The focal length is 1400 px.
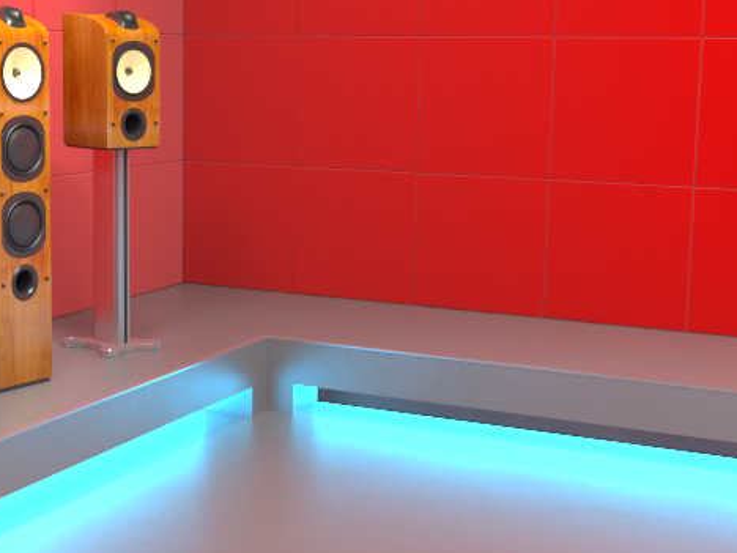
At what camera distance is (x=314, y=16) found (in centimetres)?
528

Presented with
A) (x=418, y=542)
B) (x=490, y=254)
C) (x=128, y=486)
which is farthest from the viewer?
(x=490, y=254)

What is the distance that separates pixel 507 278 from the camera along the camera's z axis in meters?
5.12

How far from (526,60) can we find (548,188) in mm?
458

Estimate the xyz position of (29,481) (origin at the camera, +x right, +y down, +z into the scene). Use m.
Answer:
(-0.85, 0.51, 3.46)

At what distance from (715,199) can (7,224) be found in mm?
2402

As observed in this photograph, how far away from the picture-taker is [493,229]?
16.8 feet

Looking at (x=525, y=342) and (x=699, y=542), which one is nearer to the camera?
(x=699, y=542)

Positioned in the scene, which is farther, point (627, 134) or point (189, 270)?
point (189, 270)

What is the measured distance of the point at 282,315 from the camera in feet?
16.4

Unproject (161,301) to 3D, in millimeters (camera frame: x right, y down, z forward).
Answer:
(-781, 95, 5226)

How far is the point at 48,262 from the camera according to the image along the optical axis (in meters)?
3.87

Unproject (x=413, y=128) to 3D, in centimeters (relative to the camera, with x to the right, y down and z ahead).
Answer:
(16, -55, 519)

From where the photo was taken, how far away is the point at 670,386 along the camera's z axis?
13.6ft

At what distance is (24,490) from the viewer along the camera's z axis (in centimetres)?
374

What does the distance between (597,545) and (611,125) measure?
1.87 m

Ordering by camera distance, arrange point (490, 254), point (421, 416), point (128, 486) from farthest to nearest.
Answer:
point (490, 254)
point (421, 416)
point (128, 486)

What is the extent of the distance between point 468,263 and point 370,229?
404 millimetres

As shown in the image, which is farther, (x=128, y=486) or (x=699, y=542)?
(x=128, y=486)

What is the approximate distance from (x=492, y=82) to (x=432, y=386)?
1.24 m

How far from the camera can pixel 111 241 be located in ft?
14.1

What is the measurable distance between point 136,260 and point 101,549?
213 cm

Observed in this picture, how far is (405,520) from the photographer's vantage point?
142 inches
